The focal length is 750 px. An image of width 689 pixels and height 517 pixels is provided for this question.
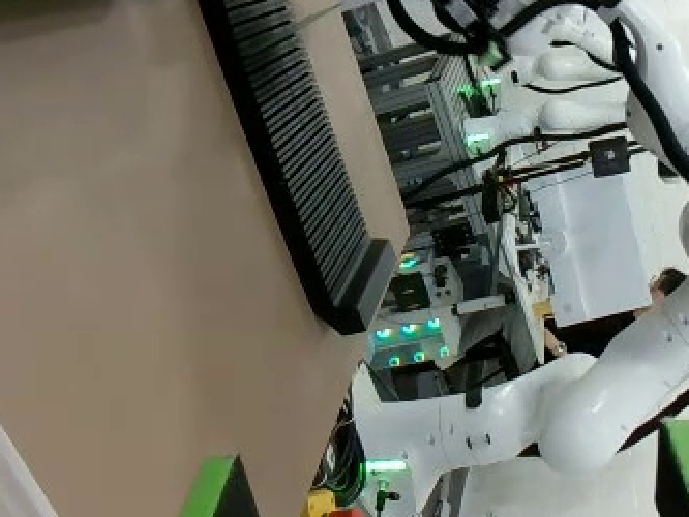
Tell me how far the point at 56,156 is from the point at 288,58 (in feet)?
1.276

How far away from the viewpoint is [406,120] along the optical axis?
274.7cm

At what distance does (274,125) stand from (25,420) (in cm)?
42.3

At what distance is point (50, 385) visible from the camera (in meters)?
0.405

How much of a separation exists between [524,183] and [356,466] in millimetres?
2005

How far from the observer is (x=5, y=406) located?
1.206 feet

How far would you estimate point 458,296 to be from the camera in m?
2.995

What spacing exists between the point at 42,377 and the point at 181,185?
0.227m

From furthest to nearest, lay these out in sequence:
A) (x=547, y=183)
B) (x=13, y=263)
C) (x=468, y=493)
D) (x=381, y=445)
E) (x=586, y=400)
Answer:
(x=468, y=493), (x=547, y=183), (x=381, y=445), (x=586, y=400), (x=13, y=263)

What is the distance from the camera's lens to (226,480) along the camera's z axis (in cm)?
12.7

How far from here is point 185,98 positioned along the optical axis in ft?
2.013

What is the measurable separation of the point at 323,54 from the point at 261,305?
417 mm

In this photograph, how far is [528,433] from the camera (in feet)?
3.352

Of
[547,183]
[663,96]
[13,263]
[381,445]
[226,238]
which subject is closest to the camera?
[13,263]

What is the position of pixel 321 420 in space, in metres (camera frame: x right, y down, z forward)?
(-0.024, 0.159, 0.727)

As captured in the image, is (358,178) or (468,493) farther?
(468,493)

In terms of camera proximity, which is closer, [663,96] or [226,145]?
[226,145]

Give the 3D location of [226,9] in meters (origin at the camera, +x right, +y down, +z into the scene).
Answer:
(-0.114, -0.232, 0.674)

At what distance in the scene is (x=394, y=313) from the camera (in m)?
3.025

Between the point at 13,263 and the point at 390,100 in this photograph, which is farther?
the point at 390,100

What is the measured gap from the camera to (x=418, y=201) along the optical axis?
256.6 centimetres

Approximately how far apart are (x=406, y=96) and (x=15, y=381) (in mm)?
2443

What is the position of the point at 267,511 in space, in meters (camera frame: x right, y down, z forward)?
(-0.066, 0.207, 0.592)
